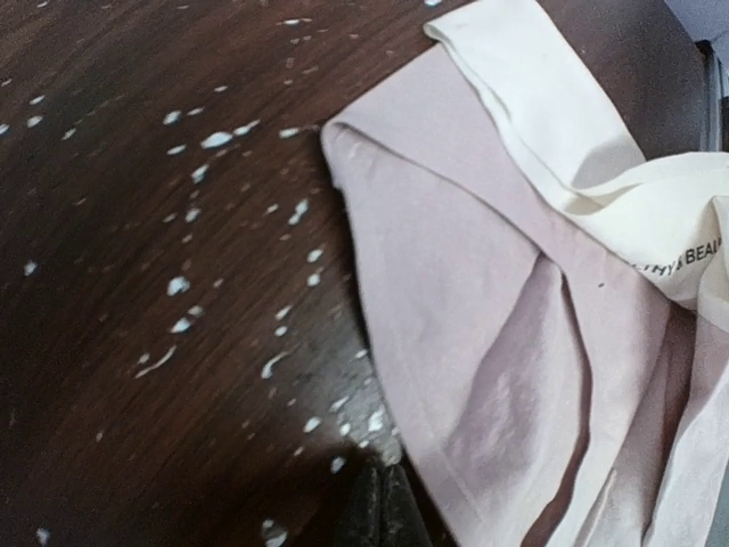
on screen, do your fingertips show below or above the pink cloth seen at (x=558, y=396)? Below.
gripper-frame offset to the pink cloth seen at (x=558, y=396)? Right 0.061 meters, up 0.003 meters and forward 0.028 meters.
